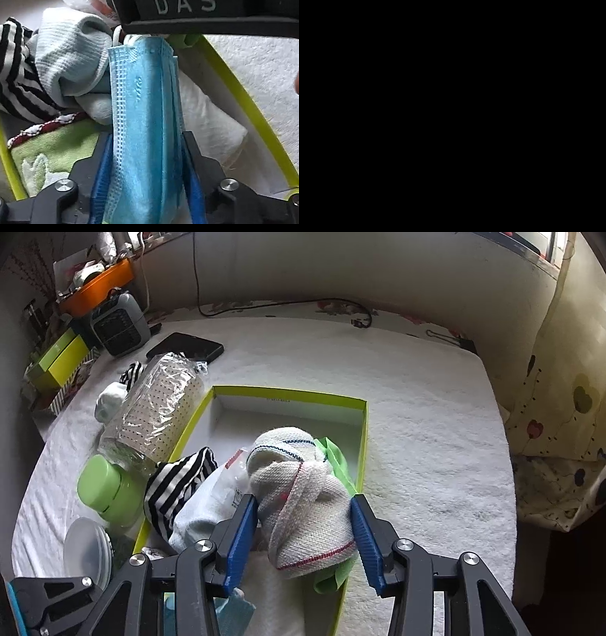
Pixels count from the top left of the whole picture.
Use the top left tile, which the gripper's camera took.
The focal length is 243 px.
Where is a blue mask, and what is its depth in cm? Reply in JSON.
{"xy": [143, 124], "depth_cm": 9.2}
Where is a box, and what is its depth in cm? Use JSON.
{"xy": [247, 102], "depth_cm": 15.5}
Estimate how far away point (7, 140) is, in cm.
12.1
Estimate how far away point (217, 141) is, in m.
0.14
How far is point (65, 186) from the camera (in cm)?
7.5
